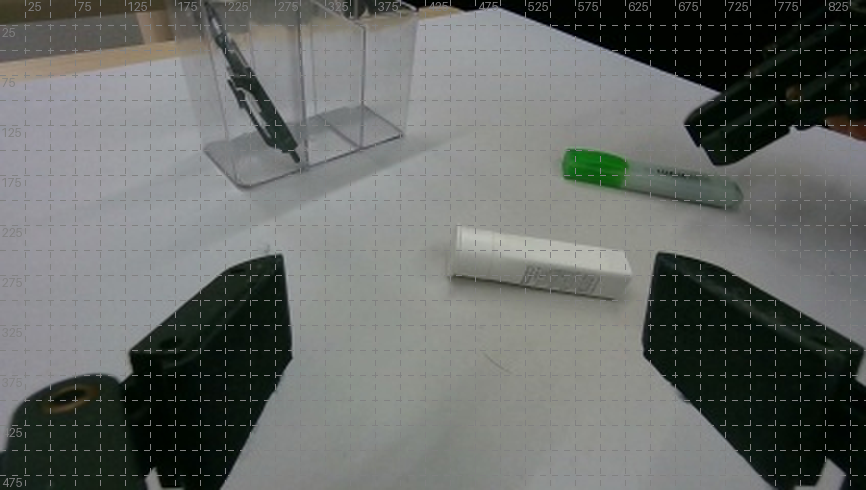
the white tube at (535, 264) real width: 2.4 cm
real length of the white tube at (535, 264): 8.8 cm
